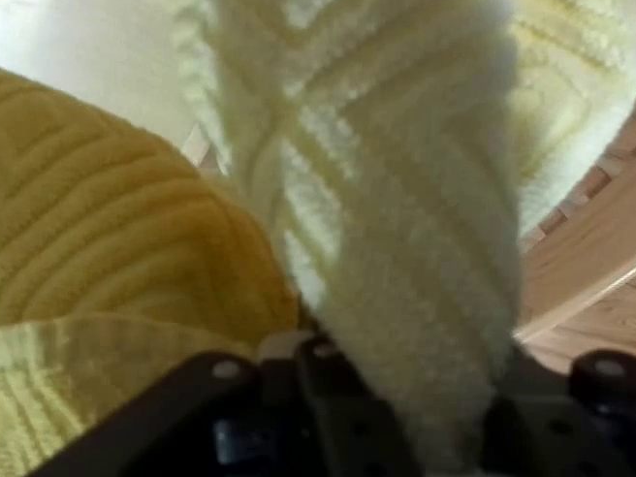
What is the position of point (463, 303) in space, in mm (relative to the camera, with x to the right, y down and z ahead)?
(24, 11, 124)

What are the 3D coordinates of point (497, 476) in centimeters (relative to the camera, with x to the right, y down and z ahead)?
(2.5, 3.4, 10.3)

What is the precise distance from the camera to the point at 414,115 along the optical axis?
0.409 ft

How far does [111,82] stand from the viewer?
471 mm

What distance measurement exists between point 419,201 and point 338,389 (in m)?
0.04

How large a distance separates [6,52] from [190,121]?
132 millimetres

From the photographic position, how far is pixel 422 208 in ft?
0.41

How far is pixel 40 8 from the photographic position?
1.400 feet

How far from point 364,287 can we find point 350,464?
0.04 meters

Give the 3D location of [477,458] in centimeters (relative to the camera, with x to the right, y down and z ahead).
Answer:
(2.5, 3.5, 11.4)

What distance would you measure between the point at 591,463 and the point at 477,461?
24 millimetres

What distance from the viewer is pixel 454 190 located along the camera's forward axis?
125 millimetres

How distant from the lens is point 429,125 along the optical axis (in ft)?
0.41

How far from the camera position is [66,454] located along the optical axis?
0.312 feet

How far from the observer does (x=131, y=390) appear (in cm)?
14.0

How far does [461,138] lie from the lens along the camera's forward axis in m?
0.13

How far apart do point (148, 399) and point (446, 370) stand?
50 millimetres
